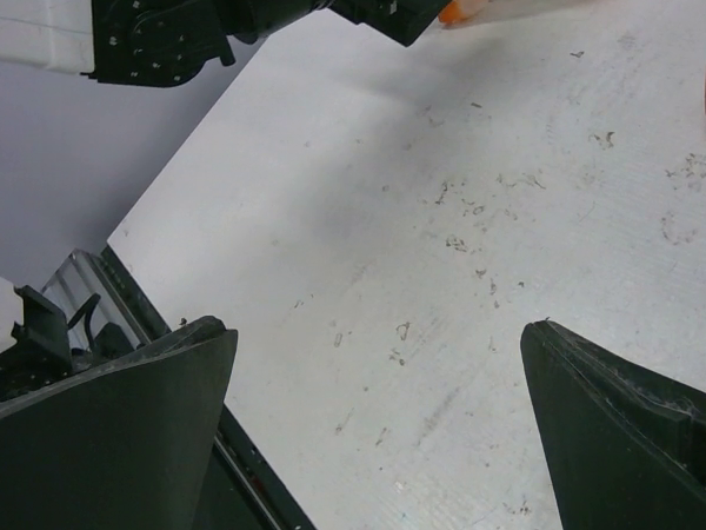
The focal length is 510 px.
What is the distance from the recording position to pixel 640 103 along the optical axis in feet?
1.191

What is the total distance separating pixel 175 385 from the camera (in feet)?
0.369

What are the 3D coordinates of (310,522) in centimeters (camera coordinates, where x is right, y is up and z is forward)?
(-3.0, -18.2, 36.3)

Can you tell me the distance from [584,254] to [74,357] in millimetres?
441

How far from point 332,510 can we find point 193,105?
1.952ft

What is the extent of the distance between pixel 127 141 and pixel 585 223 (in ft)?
1.995

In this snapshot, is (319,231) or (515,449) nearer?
(515,449)

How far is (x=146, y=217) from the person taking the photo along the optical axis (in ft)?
2.221

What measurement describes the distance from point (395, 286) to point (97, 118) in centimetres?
49.4

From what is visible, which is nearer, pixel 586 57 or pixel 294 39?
pixel 586 57

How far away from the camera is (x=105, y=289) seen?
2.113 feet

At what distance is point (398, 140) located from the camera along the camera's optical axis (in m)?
0.485

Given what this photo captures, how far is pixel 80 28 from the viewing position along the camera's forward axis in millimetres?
298

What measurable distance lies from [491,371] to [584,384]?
0.243 meters

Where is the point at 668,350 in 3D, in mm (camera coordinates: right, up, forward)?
(184, -50, 283)

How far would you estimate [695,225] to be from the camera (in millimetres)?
305

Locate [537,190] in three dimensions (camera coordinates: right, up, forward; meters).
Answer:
(0.140, 0.057, 0.379)

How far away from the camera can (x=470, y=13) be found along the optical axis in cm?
49.2

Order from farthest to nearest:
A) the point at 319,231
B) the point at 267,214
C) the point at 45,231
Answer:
1. the point at 45,231
2. the point at 267,214
3. the point at 319,231

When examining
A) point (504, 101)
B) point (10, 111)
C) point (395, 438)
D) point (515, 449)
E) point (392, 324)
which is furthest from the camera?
point (10, 111)

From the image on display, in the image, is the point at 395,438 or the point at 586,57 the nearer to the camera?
the point at 395,438

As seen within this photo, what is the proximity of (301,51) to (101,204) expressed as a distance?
345 mm

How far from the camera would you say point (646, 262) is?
0.312 metres
